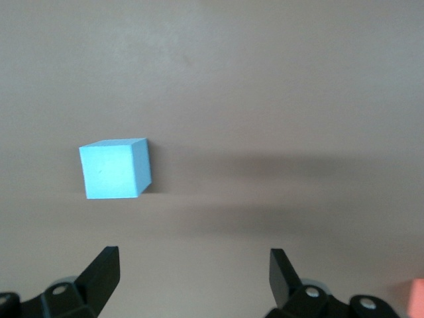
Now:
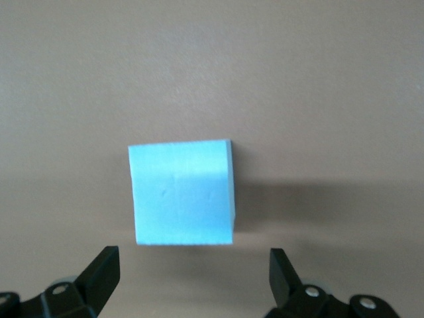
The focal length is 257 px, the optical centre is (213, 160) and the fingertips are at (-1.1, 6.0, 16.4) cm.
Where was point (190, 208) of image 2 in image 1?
[114, 179]
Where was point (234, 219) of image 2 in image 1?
[148, 185]
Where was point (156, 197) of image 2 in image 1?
[96, 174]
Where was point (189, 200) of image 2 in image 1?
[113, 175]
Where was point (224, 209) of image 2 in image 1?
[132, 180]
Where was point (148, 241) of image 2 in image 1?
[93, 197]
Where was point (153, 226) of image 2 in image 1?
[95, 189]
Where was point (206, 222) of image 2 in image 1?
[123, 186]
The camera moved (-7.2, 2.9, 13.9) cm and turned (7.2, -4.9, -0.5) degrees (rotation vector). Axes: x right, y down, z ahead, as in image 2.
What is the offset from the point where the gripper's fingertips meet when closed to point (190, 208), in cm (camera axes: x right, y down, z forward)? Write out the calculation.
In image 1: (114, 179)
Lens distortion: small
With the camera's turn undone = (114, 179) rotated by (-7.2, 4.9, 0.5) degrees = (137, 210)
Shift in x = 137 - 190 = -53 px
Pixels from centre = 137 - 213 = -76 px
Depth = (focal length * move right - pixels from centre * move ahead) / shift = (257 * (-7.2) - (-76) * 13.9) / (-53) = (-1850.4 - (-1056.4)) / (-53) = -794 / (-53) = 15.0 cm
Right of the camera = (x - centre x) * depth / focal length = (190 - 213) * 15.0 / 257 = -1.3 cm
Down from the camera = (y - centre y) * depth / focal length = (208 - 160) * 15.0 / 257 = 2.8 cm
From the fingertips = (right, down, depth) - fingertips = (-1.3, 2.8, 15.0) - (-1.1, 6.0, 16.4) = (-0.2, -3.2, -1.4) cm
If I closed now, would that point be between the fingertips? no
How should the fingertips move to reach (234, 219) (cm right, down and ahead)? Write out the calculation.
In image 1: (148, 185)
Lens distortion: small
With the camera's turn undone = (148, 185) rotated by (-7.2, 4.9, 0.5) degrees = (170, 217)
Shift in x = 170 - 234 = -64 px
Pixels from centre = 170 - 213 = -43 px
Depth = (focal length * move right - pixels from centre * move ahead) / shift = (257 * (-7.2) - (-43) * 13.9) / (-64) = (-1850.4 - (-597.7)) / (-64) = -1252.7 / (-64) = 19.6 cm
Right of the camera = (x - centre x) * depth / focal length = (234 - 213) * 19.6 / 257 = 1.6 cm
Down from the camera = (y - centre y) * depth / focal length = (219 - 160) * 19.6 / 257 = 4.5 cm
From the fingertips = (right, down, depth) - fingertips = (1.6, 4.5, 19.6) - (-1.1, 6.0, 16.4) = (2.7, -1.5, 3.2) cm
If I closed now, would that point be between the fingertips? no
